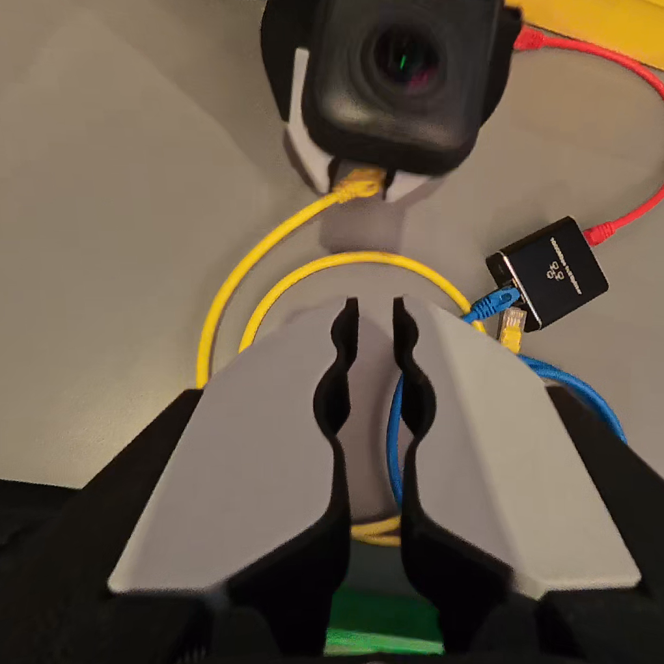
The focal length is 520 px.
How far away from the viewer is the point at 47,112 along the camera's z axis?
0.295 metres

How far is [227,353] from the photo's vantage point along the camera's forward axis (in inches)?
11.35

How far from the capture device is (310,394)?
96 millimetres

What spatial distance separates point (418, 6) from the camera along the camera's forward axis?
0.124m

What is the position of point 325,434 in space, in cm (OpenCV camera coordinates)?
(0.0, 1.7, 8.9)

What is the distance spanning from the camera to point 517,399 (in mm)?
91

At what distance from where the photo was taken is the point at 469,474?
7.7 centimetres

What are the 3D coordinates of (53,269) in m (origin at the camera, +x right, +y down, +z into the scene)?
(-0.139, -0.032, 0.283)

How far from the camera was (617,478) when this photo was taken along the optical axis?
0.074 metres

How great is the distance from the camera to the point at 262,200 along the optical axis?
0.305m

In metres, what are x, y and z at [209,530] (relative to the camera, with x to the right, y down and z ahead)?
(-0.016, 0.027, 0.072)

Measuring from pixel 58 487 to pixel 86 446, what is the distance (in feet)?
0.069

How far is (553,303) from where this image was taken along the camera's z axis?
0.978ft

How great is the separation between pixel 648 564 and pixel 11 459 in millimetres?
280
